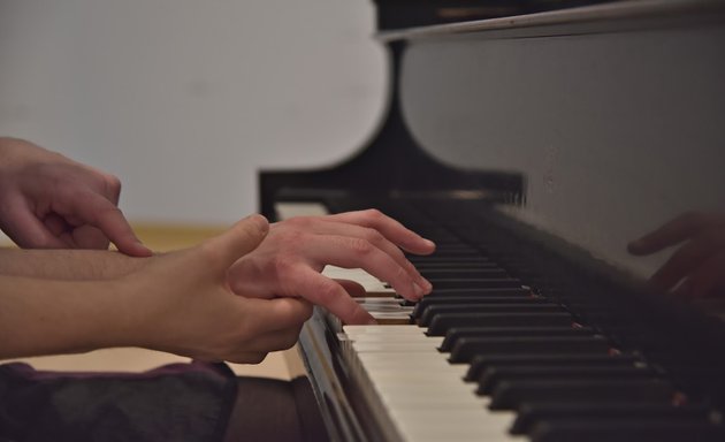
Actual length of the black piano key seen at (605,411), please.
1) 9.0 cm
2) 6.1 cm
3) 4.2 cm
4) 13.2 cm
1
